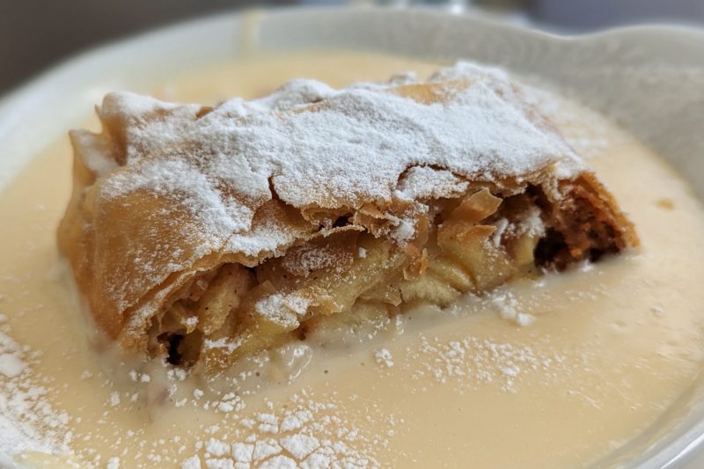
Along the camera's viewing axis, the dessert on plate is 8.0 inches out.
